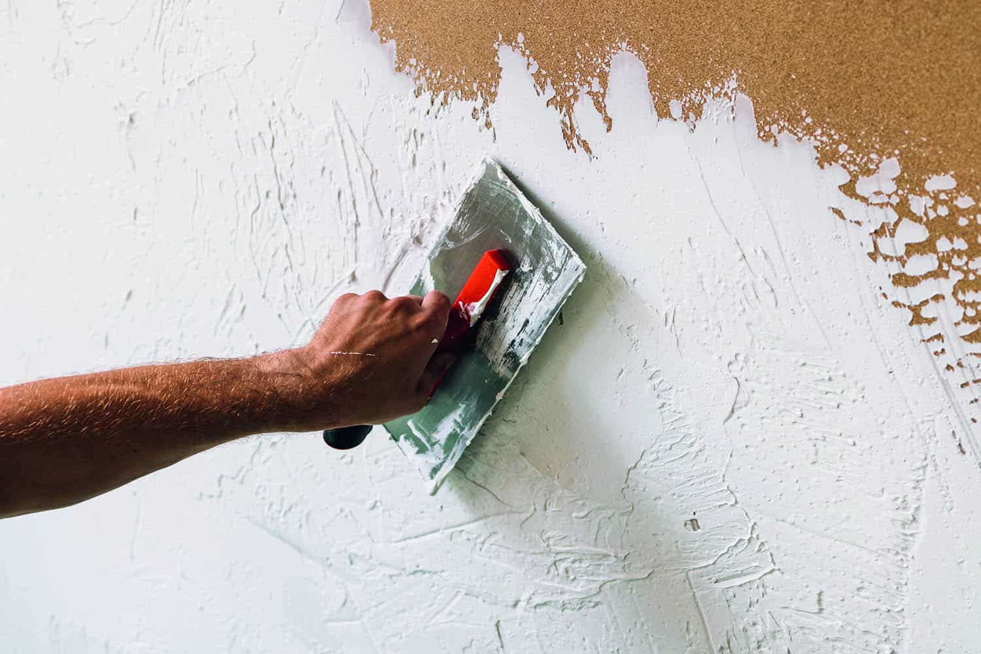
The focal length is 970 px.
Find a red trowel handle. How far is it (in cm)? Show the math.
Pixel: (453, 332)
Edges: (341, 448), (506, 258)
Span in the image = √((506 - 341)² + (448 - 258)²) = 252 px
Actual span ≈ 19.7 cm
Distance = focal length · actual span / span in the image = 970 · 19.7 / 252 = 75.8 cm
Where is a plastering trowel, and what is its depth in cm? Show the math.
Pixel: (488, 340)
Edges: (430, 490), (527, 199)
Span in the image = √((527 - 430)² + (490 - 199)²) = 307 px
Actual span ≈ 24.3 cm
Distance = focal length · actual span / span in the image = 970 · 24.3 / 307 = 76.8 cm
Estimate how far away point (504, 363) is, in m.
0.766
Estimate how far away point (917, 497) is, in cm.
62.5
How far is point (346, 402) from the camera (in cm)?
72.7
